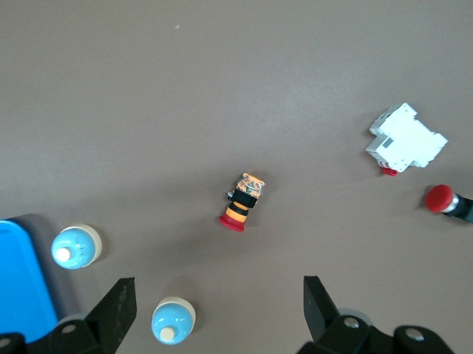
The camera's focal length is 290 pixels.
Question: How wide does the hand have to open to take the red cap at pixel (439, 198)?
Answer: ~3.7 centimetres.

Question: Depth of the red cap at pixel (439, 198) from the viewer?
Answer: ~36.4 centimetres.

